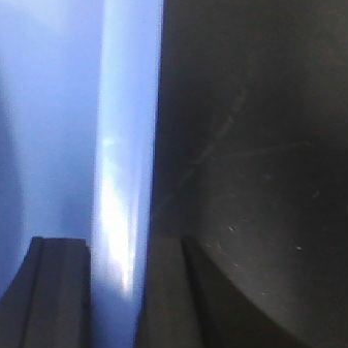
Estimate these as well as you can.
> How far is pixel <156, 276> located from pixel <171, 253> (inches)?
0.3 inches.
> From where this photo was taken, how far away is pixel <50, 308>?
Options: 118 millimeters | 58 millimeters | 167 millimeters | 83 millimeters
83 millimeters
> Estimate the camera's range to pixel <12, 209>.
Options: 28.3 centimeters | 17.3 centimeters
17.3 centimeters
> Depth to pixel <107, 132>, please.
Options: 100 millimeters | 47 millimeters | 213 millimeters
100 millimeters
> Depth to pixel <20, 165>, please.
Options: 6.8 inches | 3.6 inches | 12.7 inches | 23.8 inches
6.8 inches
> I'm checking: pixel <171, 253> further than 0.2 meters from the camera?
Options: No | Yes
No
